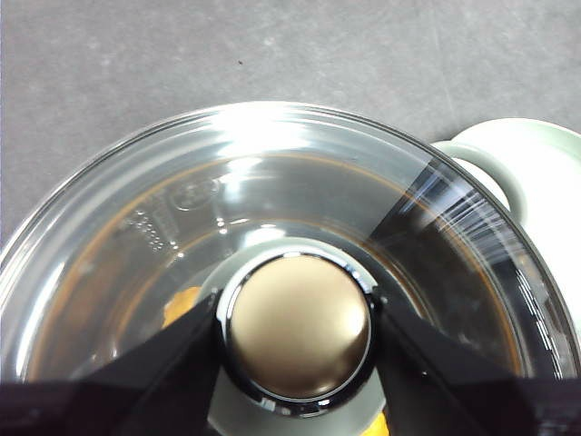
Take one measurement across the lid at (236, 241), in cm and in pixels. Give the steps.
Actual span: about 21.1 cm
Endpoints: (8, 243), (525, 239)
Span in pixels = sqrt((525 - 8)^2 + (243 - 239)^2) = 517 px
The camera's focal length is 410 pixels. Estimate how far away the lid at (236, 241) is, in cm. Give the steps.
Distance = focal length * actual span / span in pixels = 410 * 21.1 / 517 = 16.7 cm
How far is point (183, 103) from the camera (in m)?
0.380
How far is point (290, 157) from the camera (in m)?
0.190
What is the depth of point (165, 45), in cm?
40.7
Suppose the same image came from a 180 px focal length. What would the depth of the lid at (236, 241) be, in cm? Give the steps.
Distance = focal length * actual span / span in pixels = 180 * 21.1 / 517 = 7.3 cm
